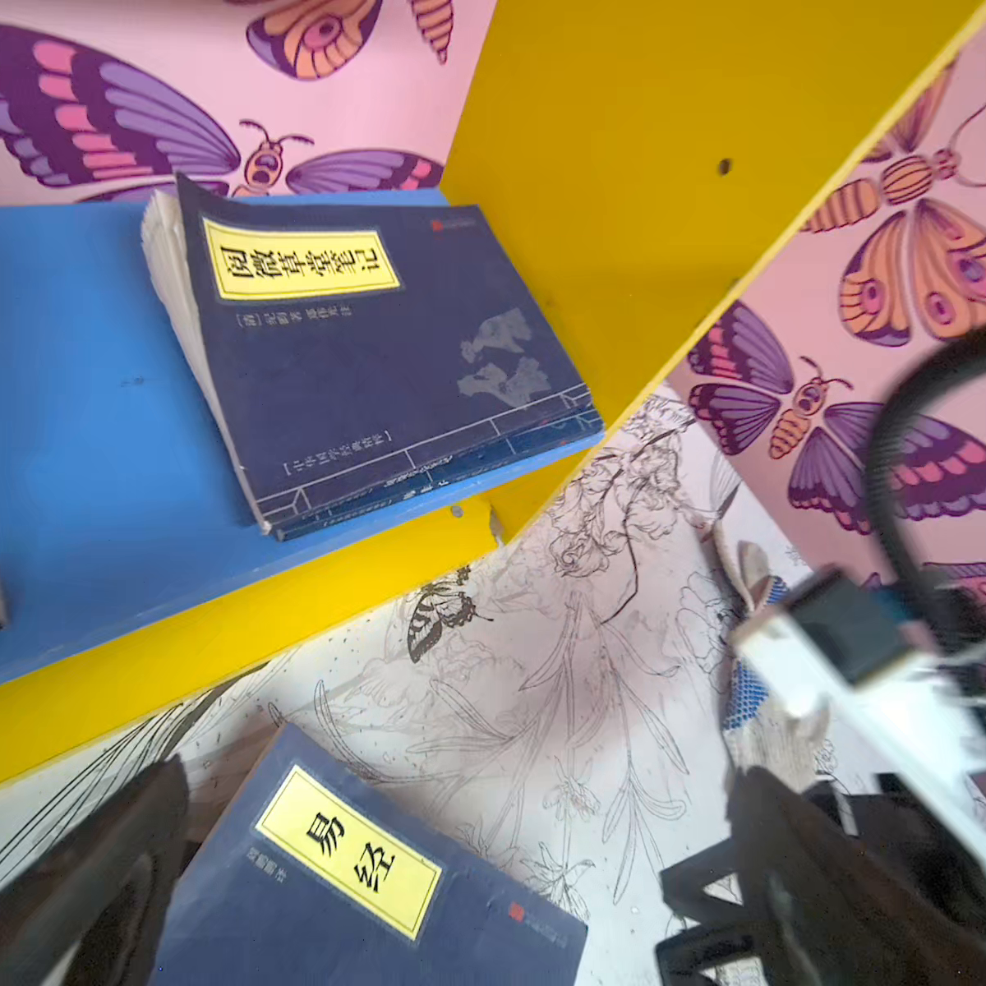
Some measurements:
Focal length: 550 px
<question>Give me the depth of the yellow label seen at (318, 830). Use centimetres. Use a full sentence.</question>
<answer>Along the camera's viewing axis, the yellow label seen at (318, 830) is 27.5 centimetres out.</answer>
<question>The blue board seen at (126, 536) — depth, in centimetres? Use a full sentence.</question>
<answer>Relative to the camera, the blue board seen at (126, 536) sits at a depth of 20.4 centimetres.</answer>
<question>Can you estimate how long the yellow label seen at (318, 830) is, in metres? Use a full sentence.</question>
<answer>Measured end to end, the yellow label seen at (318, 830) is approximately 0.090 metres.</answer>
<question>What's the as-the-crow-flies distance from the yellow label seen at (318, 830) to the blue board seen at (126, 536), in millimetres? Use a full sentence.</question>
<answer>The straight-line distance between the yellow label seen at (318, 830) and the blue board seen at (126, 536) is 168 millimetres.</answer>
